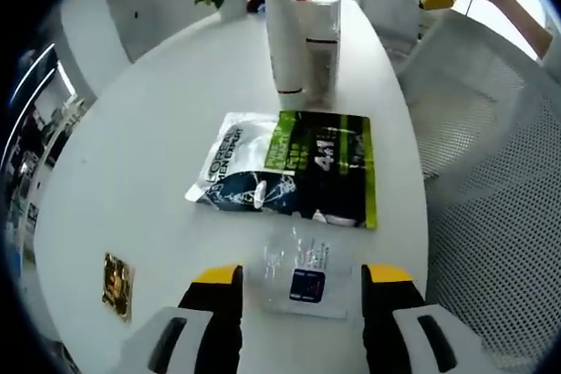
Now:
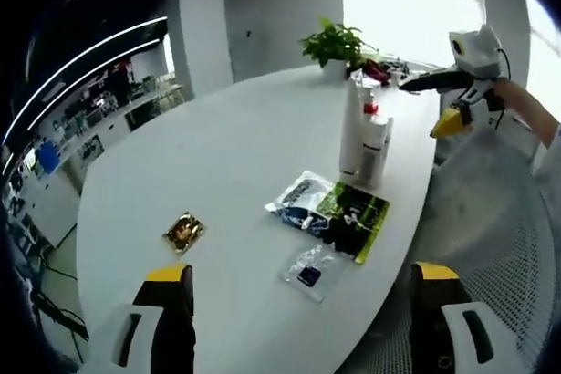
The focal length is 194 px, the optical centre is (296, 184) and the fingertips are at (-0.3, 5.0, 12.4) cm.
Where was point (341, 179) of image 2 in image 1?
[285, 105]
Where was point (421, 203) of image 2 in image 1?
[407, 109]
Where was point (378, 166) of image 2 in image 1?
[334, 70]
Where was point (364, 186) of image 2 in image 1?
[323, 105]
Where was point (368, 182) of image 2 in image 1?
[326, 98]
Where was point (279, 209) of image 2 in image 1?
[208, 190]
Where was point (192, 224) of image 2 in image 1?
[118, 269]
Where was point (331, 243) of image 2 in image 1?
[314, 213]
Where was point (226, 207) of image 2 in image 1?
[141, 221]
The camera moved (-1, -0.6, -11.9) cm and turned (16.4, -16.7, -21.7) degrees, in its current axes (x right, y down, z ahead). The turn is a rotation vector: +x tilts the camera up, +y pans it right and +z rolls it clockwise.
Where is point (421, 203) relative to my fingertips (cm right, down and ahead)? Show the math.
In image 1: (407, 109)
Lens distortion: large, but it mostly cancels out here
With the camera's turn undone = (407, 109) rotated by (-16.4, 16.7, 21.7) degrees = (507, 223)
Disparity in x = 507 - 421 = 86 px
Pixels from centre = 507 - 296 = 211 px
Depth = (focal length × move right - pixels from centre × move ahead) / disparity = (194 × (-1) - 211 × (-11.9)) / 86 = (-194 - (-2510.9)) / 86 = 2316.9 / 86 = 26.9 cm
Right of the camera ≈ 20.5 cm
Down from the camera ≈ 3.1 cm
From the fingertips = (right, down, depth) - fingertips = (20.5, 3.1, 26.9) - (-0.3, 5.0, 12.4) = (20.8, -1.9, 14.5) cm
Between the fingers? no
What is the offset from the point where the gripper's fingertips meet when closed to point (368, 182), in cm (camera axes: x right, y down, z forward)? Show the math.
In image 1: (326, 98)
Lens distortion: small
With the camera's turn undone = (326, 98) rotated by (-16.4, 16.7, 21.7) degrees = (404, 180)
Disparity in x = 404 - 368 = 36 px
Pixels from centre = 404 - 296 = 108 px
Depth = (focal length × move right - pixels from centre × move ahead) / disparity = (194 × (-1) - 108 × (-11.9)) / 36 = (-194 - (-1285.2)) / 36 = 1091.2 / 36 = 30.3 cm
Right of the camera ≈ 11.7 cm
Down from the camera ≈ -0.3 cm
From the fingertips = (right, down, depth) - fingertips = (11.7, -0.3, 30.3) - (-0.3, 5.0, 12.4) = (12.0, -5.3, 17.9) cm
Between the fingers? no
